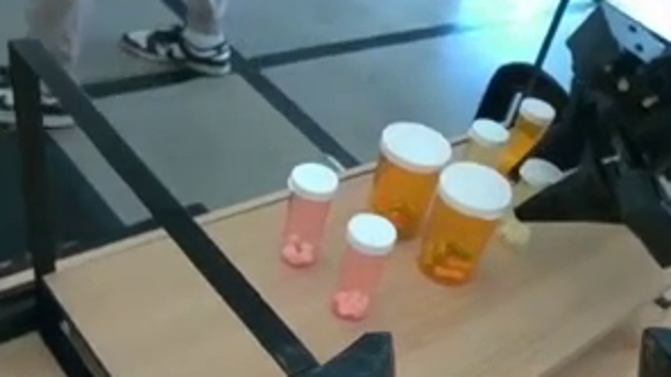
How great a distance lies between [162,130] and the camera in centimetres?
200.4

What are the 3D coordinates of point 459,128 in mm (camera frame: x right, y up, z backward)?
(398, 190, -2326)

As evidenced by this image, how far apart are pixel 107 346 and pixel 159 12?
225.5 centimetres

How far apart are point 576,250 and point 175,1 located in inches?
89.32

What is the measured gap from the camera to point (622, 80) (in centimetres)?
39.1

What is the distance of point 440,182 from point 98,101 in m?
1.764

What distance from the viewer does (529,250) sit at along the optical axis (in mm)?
504

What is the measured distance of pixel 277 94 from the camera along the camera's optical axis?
2.252 meters

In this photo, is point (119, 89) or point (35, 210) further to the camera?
point (119, 89)

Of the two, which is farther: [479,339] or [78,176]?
[78,176]

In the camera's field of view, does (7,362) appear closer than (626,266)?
Yes

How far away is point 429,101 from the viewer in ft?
7.952

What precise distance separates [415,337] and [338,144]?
1.707 metres

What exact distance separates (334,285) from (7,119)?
65.91 inches

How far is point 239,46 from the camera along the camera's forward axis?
7.997ft

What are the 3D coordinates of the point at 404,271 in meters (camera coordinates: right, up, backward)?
(0.045, -0.052, -0.461)

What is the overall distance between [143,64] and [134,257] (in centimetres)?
189.7

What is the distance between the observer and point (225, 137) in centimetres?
203.3

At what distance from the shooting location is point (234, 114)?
213.1 cm

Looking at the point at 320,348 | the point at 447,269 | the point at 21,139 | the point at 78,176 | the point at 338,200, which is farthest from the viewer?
the point at 78,176

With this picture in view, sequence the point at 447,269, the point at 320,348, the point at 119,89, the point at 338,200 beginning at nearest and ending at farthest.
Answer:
the point at 320,348 → the point at 447,269 → the point at 338,200 → the point at 119,89

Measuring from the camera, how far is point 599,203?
43.5 centimetres

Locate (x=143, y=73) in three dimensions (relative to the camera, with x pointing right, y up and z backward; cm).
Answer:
(-52.4, 31.7, -219.2)
